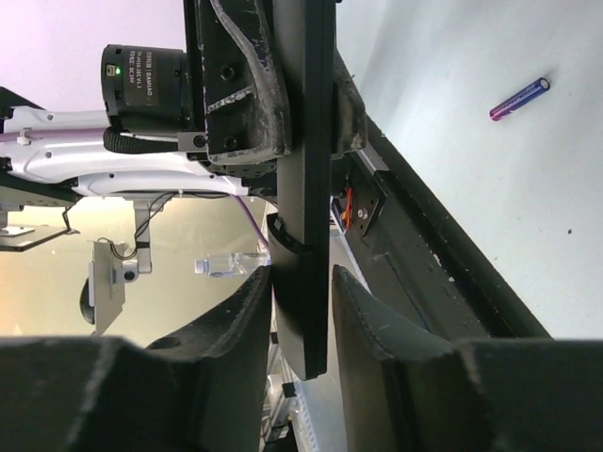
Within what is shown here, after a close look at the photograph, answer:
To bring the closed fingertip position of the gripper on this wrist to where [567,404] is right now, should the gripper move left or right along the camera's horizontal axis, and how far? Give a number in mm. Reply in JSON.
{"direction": "right", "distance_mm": 23}

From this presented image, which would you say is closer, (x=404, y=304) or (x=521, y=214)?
(x=521, y=214)

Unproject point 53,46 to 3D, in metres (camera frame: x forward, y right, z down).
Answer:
(0.603, -0.418, -0.302)

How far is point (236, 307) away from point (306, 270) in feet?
0.091

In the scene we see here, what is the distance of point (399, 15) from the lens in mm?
406

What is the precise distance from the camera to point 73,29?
1.945 feet

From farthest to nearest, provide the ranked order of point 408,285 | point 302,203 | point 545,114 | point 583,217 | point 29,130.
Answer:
point 408,285 > point 29,130 > point 545,114 > point 583,217 > point 302,203

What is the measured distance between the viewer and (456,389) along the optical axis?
0.108 feet

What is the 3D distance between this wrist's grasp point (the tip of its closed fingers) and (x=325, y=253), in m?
0.036

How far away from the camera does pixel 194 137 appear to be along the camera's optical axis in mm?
171

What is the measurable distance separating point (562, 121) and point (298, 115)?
21.8cm

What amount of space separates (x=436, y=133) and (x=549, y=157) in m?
0.122

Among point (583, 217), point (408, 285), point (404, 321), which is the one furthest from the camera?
point (408, 285)

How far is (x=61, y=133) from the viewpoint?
31.3 cm

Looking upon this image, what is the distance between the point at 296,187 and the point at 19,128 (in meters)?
0.325

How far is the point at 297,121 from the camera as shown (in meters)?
0.102

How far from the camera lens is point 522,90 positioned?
0.254 m

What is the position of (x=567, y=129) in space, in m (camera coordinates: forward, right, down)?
(0.232, 0.167, -0.063)

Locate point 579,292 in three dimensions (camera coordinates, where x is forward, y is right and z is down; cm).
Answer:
(22.7, 17.1, 4.0)

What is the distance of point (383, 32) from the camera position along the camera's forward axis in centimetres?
43.9

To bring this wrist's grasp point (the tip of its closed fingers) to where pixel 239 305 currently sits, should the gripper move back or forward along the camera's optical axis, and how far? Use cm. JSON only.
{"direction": "back", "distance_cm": 5.3}

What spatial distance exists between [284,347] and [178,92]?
6.21 inches

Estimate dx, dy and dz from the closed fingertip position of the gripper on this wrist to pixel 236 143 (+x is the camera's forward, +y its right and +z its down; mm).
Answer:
(9, -29, -54)

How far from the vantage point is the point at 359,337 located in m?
0.078

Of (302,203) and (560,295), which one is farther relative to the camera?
(560,295)

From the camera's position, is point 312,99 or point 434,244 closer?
point 312,99

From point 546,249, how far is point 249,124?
0.216 m
